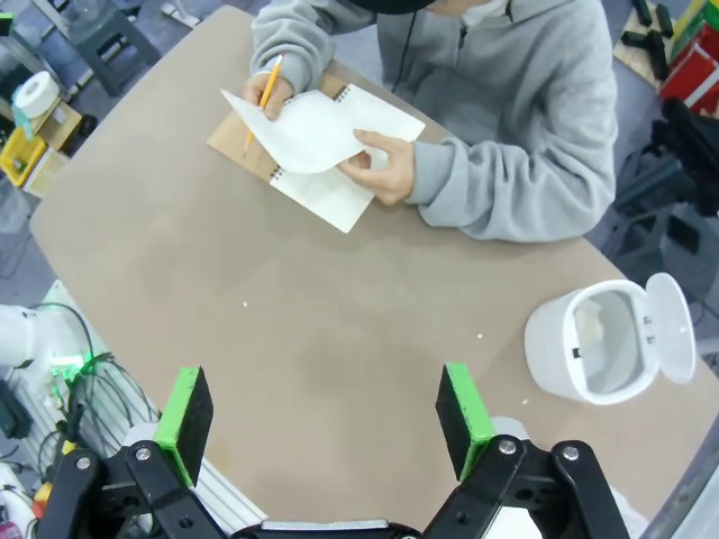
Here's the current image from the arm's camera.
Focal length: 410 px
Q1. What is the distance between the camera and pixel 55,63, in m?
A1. 1.750m.

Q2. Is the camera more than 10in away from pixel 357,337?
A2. Yes.

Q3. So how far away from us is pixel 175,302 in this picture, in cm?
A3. 56.4cm.

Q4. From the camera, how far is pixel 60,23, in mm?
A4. 1248mm.

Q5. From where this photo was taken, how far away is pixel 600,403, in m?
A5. 0.373m.

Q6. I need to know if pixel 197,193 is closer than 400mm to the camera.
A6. No.

